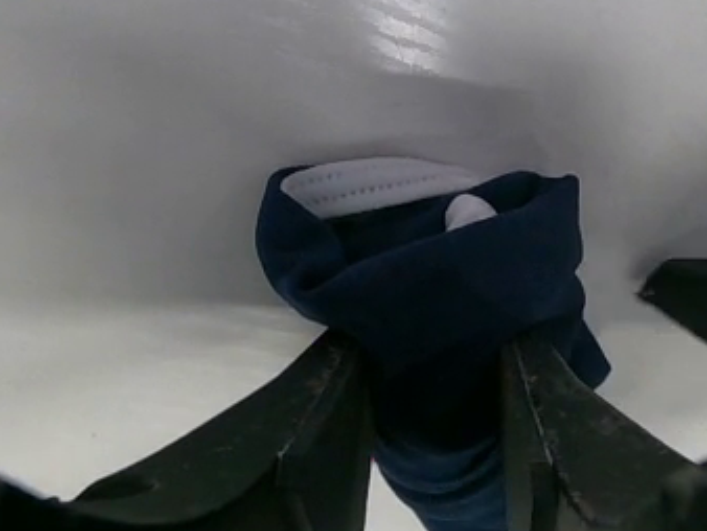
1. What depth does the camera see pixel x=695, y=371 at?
20.4 cm
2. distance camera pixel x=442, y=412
13.8 cm
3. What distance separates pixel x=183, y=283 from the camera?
14.3 cm
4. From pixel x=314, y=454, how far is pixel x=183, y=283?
6.2 cm
